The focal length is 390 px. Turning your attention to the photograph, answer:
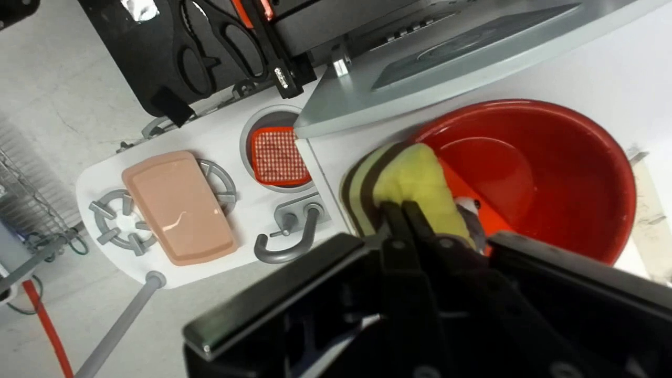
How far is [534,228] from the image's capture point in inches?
10.78

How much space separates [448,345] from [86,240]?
5.194 feet

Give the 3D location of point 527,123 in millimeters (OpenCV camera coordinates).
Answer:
(117, -40, 233)

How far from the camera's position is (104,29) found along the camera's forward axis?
37.9 centimetres

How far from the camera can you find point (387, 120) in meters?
0.27

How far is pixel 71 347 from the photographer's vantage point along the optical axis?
1.59m

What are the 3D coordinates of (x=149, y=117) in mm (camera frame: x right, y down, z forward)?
(-563, -217, 1167)

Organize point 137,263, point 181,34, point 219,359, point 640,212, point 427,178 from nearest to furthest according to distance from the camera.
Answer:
1. point 219,359
2. point 427,178
3. point 640,212
4. point 181,34
5. point 137,263

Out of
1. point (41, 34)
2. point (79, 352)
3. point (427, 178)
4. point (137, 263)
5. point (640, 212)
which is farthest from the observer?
point (79, 352)

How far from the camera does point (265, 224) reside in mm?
754

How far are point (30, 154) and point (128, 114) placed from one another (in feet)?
1.23

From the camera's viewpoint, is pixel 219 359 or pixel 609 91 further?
pixel 609 91

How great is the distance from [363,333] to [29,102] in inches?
57.18

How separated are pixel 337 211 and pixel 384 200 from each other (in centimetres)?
12.6

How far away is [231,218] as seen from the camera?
75.4cm

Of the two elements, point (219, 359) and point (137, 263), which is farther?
point (137, 263)

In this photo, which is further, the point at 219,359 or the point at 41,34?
the point at 41,34

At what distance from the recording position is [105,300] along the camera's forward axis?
147.9cm

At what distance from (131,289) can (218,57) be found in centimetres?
134.6

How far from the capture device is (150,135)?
2.412 ft

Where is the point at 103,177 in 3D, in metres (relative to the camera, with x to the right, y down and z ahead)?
(-0.441, -0.022, 0.735)

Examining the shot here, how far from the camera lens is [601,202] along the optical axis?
23.8 centimetres

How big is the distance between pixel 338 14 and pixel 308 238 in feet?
1.18
